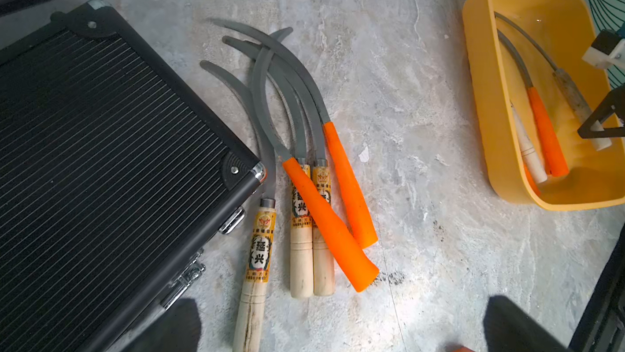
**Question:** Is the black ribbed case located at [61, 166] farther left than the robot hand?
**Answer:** yep

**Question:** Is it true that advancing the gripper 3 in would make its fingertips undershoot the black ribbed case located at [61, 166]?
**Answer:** yep

